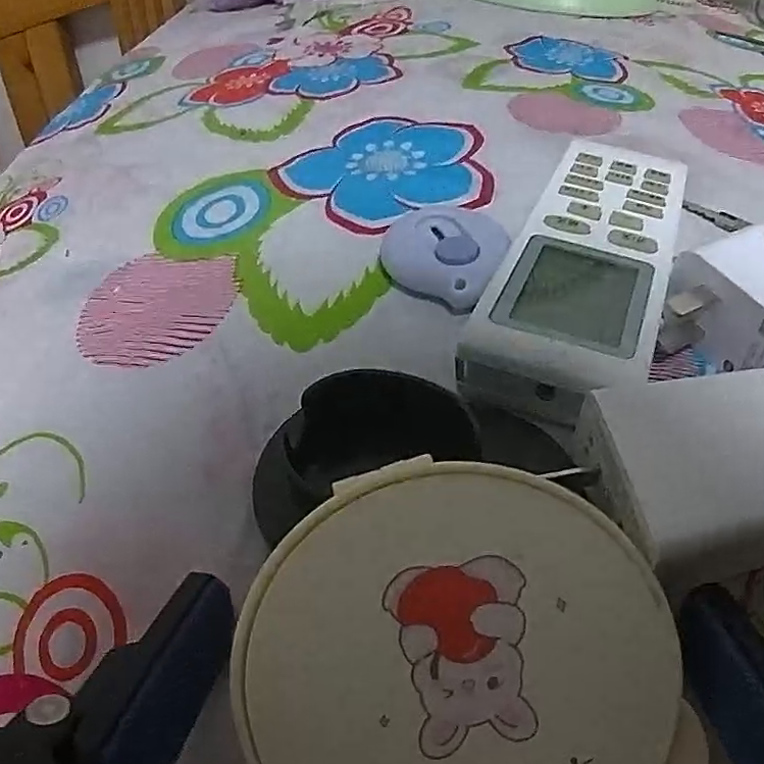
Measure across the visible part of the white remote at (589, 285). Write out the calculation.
Physical size ≈ 4.2 cm
Edge pixels: (502, 264), (662, 304)
Apparent size = √((662 - 502)² + (304 - 264)²) = 165 px
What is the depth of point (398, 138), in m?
0.246
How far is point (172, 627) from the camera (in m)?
0.089
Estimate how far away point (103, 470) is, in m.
0.138
